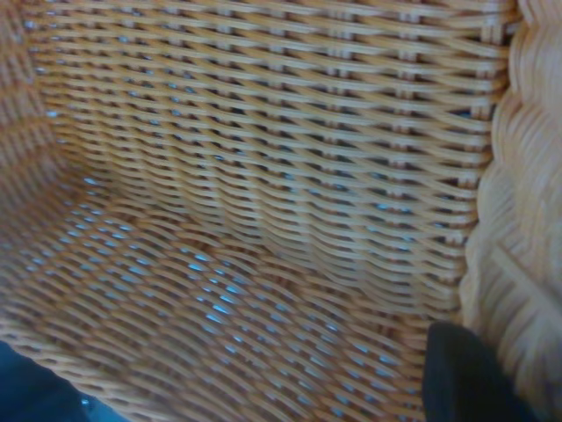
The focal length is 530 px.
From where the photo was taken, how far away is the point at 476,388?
0.09 m

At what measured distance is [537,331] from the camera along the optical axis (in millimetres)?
101
